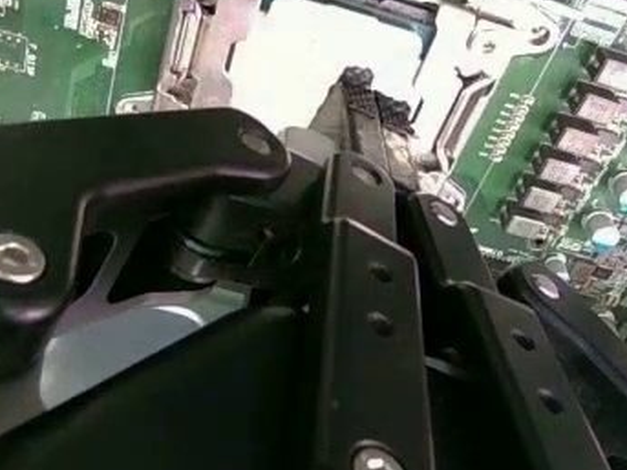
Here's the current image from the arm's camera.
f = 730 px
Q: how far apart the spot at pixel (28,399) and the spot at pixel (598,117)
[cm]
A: 15.9 centimeters
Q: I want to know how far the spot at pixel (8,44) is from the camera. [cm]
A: 18.7 centimeters
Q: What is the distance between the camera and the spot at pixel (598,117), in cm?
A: 18.6 centimeters
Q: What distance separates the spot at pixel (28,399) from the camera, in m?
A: 0.073 meters
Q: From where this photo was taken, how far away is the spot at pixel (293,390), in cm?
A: 7.8 centimeters
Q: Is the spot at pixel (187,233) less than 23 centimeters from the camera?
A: yes
